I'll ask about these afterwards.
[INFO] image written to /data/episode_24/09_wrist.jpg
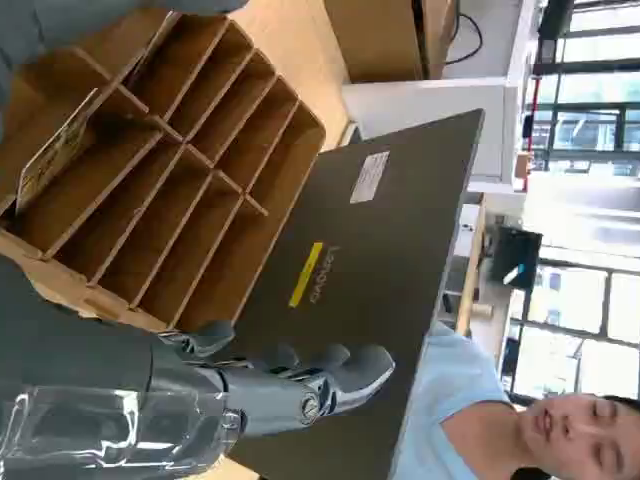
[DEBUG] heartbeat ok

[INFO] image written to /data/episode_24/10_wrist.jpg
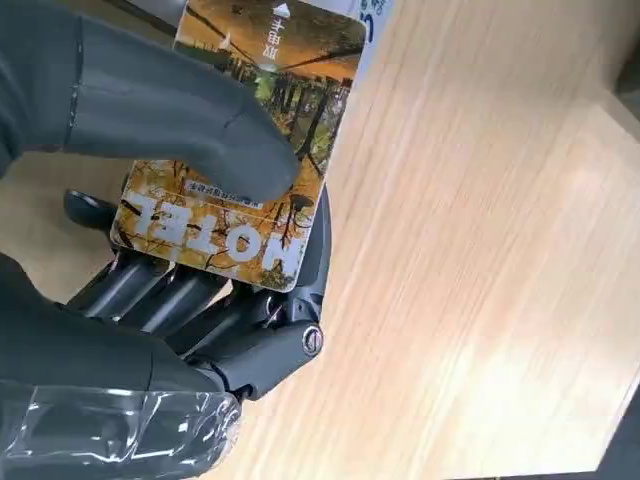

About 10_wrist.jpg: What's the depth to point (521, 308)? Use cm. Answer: 30.1 centimetres.
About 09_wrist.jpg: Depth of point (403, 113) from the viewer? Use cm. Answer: 67.5 centimetres.
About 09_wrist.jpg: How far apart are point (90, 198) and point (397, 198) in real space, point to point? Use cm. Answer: 27.0 centimetres.
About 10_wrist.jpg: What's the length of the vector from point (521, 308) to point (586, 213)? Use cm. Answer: 8.0 centimetres.
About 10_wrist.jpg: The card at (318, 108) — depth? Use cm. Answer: 12.2 centimetres.
